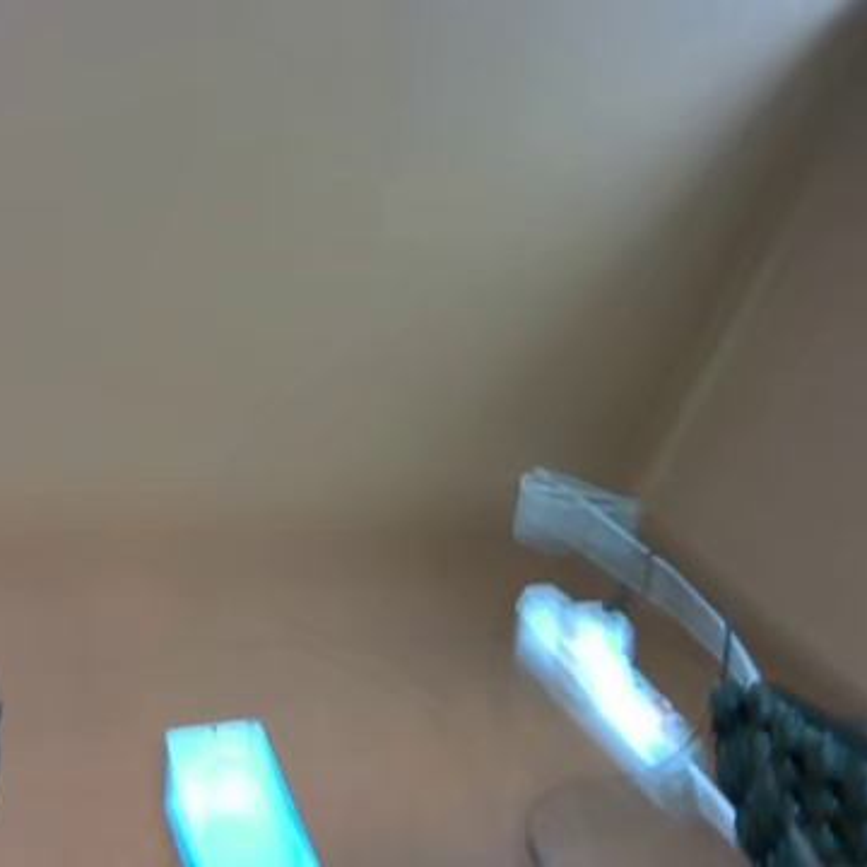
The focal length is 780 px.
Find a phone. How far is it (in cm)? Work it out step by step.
Location: (232, 791)
Opposite edges: (164, 793), (290, 793)
Span in the image = 290 − 164 = 126 px
Actual span ≈ 8.0 cm
Distance from the camera = focal length × actual span / span in the image = 780 × 8.0 / 126 = 49.5 cm
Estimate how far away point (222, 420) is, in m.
0.731
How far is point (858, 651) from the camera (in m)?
0.898
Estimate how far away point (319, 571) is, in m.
0.783
